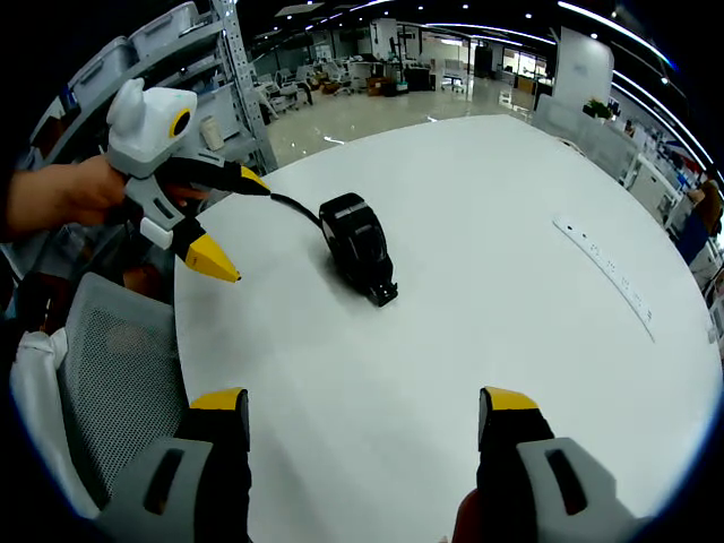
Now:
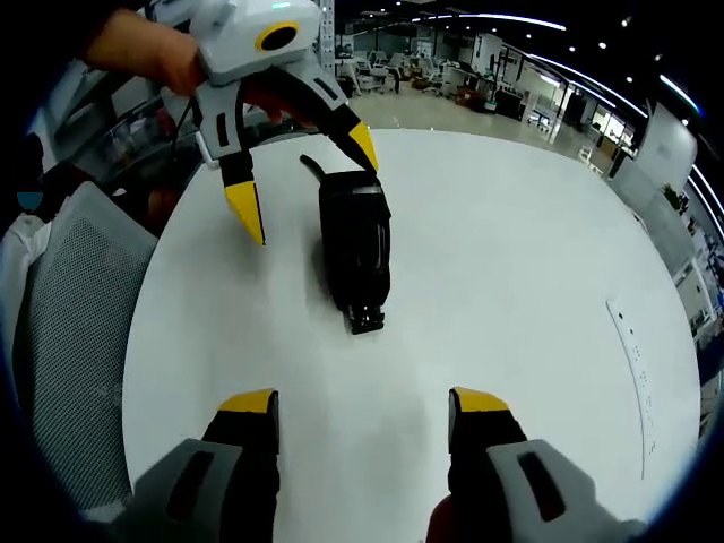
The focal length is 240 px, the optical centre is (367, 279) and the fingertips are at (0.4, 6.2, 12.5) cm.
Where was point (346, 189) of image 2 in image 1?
[344, 209]
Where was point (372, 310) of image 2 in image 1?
[386, 285]
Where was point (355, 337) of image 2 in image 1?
[382, 308]
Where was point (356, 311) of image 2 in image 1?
[377, 290]
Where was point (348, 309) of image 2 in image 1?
[371, 290]
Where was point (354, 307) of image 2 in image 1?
[374, 287]
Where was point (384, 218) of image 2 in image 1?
[376, 222]
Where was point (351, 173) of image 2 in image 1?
[343, 197]
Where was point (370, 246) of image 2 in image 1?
[372, 243]
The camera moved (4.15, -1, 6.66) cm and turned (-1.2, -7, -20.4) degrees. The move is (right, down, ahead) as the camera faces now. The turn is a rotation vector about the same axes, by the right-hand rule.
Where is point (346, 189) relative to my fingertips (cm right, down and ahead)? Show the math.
In image 1: (344, 209)
Lens distortion: small
With the camera's turn undone = (344, 209) rotated by (1.2, 7, 20.4) degrees = (400, 205)
Parallax in x = 400 - 346 = 54 px
Pixels from centre = 400 - 367 = 33 px
Depth = (focal length * move right - pixels from centre * move ahead) / parallax = (240 * 4.15 - 33 * 6.66) / 54 = (996 - 219.78) / 54 = 776.22 / 54 = 14.4 cm
Right of the camera: about -1.3 cm
Down from the camera: about -5.7 cm
Offset = (right, down, depth) - fingertips = (-1.3, -5.7, 14.4) - (0.4, 6.2, 12.5) = (-1.7, -11.9, 1.9) cm
Between the fingers? no
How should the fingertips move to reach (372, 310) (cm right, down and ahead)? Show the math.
In image 1: (386, 285)
Lens distortion: small
With the camera's turn undone = (386, 285) rotated by (1.2, 7, 20.4) degrees = (413, 292)
Parallax in x = 413 - 372 = 41 px
Pixels from centre = 413 - 367 = 46 px
Depth = (focal length * move right - pixels from centre * move ahead) / parallax = (240 * 4.15 - 46 * 6.66) / 41 = (996 - 306.36) / 41 = 689.64 / 41 = 16.8 cm
Right of the camera = (x - centre x) * depth / focal length = (372 - 367) * 16.8 / 240 = 0.3 cm
Down from the camera = (y - centre y) * depth / focal length = (310 - 279) * 16.8 / 240 = 2.2 cm
Offset = (right, down, depth) - fingertips = (0.3, 2.2, 16.8) - (0.4, 6.2, 12.5) = (-0.1, -4.0, 4.3) cm
Between the fingers? no
